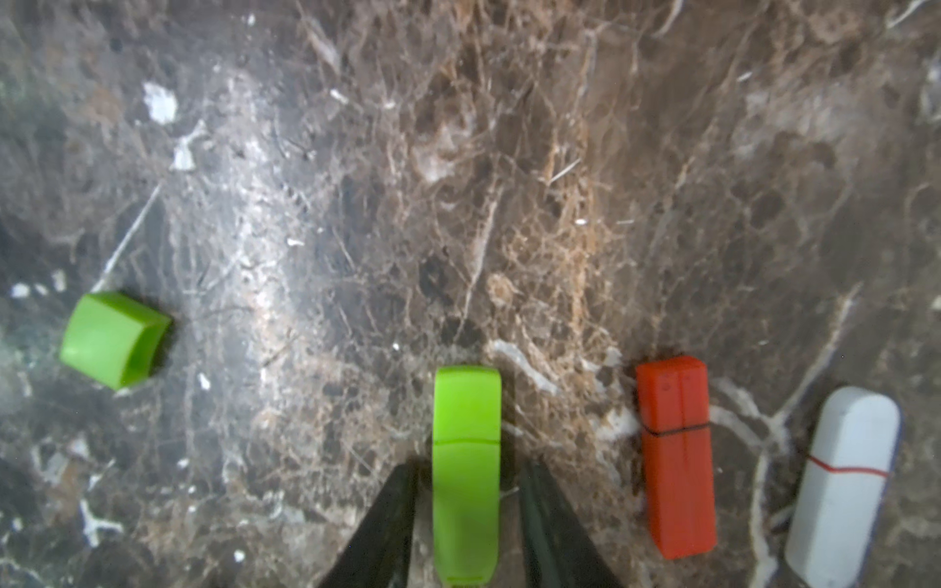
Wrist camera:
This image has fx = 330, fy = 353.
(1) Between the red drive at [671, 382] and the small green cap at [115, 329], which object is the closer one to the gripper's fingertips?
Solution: red drive
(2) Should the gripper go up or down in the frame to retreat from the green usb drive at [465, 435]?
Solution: down
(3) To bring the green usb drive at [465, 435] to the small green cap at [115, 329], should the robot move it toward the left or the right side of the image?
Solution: left
